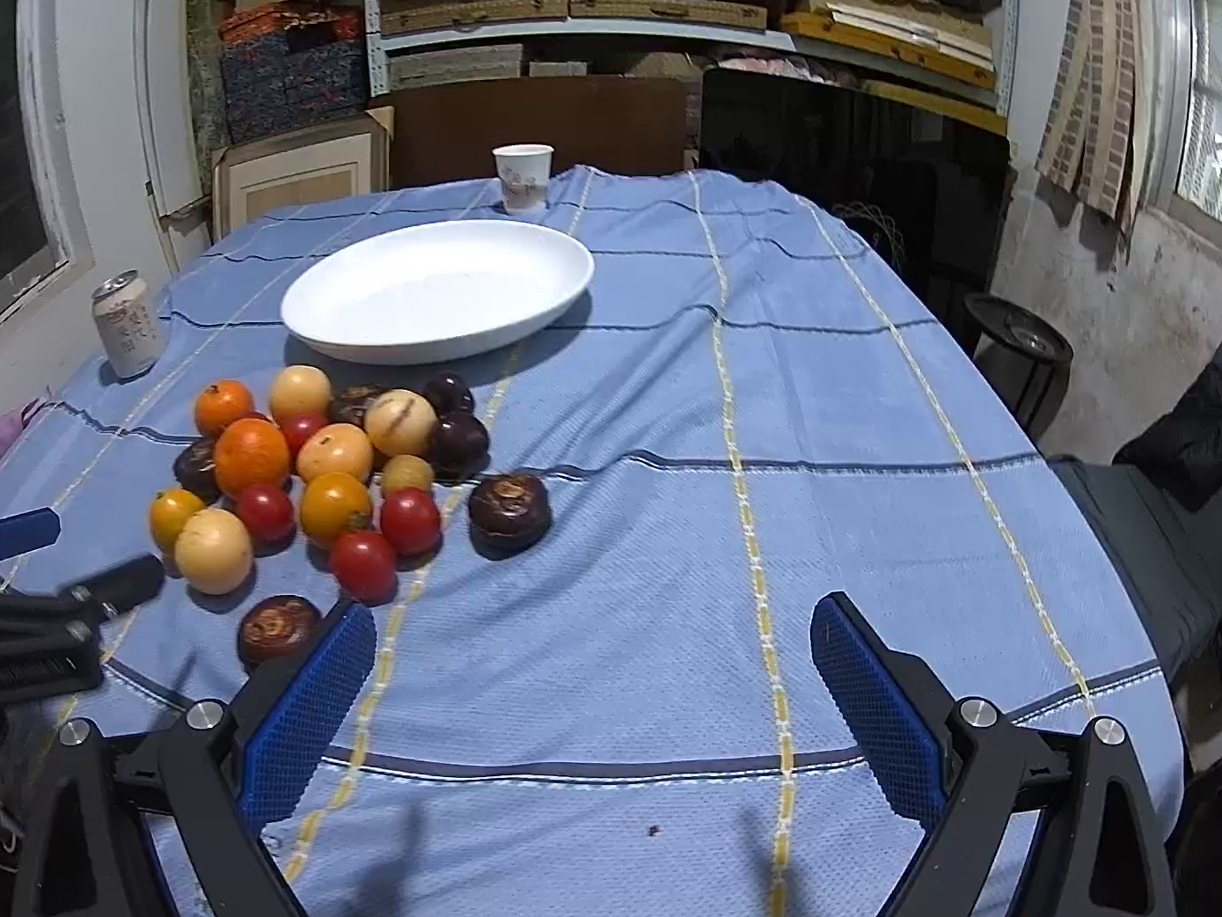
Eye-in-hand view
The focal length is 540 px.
**If a laser pointer held at the paper cup located at column 522, row 167 put its dot on the dark brown fruit located at column 277, row 624, in which direction across the image was it shining, left or right?**
Left.

**Were this image turned on its side clockwise, would the paper cup located at column 522, row 167 be shown above or below the dark brown fruit located at column 277, row 624?**
Below.

**Rotating the picture 90 degrees counterclockwise, which would sit farther right, the dark brown fruit located at column 277, row 624 or the paper cup located at column 522, row 167?**
The dark brown fruit.

